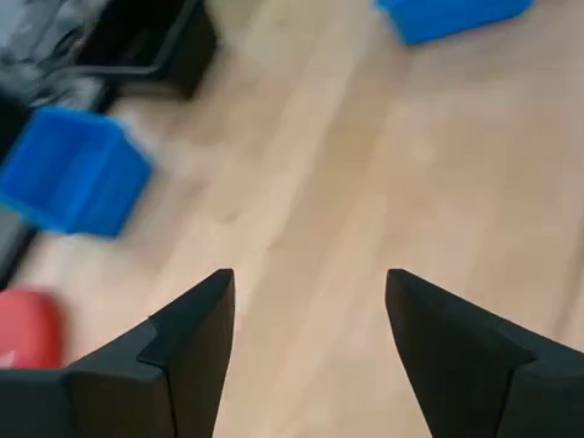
What's the depth to the spot at column 445, row 202? [centimeters] No need to be exact.
It's roughly 28 centimetres from the lens.
Tell me the distance from the camera to the spot at column 372, row 383. [centimeters] No need to be exact.
The depth is 25 centimetres.
Pick the nearer of the spot at column 397, row 280 and the spot at column 481, row 33.
the spot at column 397, row 280
Can you tell how far the spot at column 224, row 178 is from the camera? [centimeters] No need to be exact.
Maybe 36 centimetres.
Please report the distance between the lens and the spot at column 205, row 259. [centimeters] No need to be exact.
It's about 34 centimetres away.
What is the distance between the camera and the spot at column 426, row 389? [centimeters] No need to be exact.
Maybe 8 centimetres.
